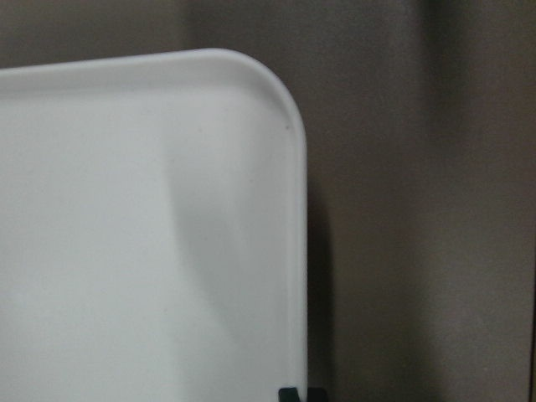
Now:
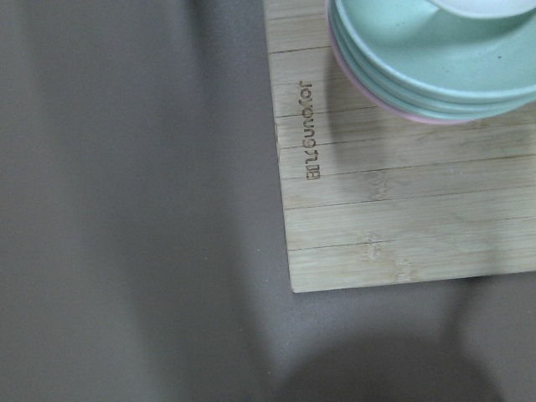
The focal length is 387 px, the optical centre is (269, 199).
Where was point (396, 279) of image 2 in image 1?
out of view
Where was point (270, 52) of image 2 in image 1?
out of view
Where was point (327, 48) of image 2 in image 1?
out of view
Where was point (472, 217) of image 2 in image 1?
out of view
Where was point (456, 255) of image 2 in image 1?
out of view
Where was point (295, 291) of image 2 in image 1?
out of view
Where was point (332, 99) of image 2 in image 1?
out of view
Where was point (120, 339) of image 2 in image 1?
out of view
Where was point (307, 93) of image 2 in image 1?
out of view
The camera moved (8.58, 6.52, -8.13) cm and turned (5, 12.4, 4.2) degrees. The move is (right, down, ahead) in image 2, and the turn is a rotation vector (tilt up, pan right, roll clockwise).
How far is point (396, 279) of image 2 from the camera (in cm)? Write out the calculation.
In image 1: out of view, so can't triangulate
Depth by eye ≈ 28.9 cm
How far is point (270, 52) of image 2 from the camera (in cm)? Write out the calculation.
In image 1: out of view, so can't triangulate
Depth by eye ≈ 27.5 cm
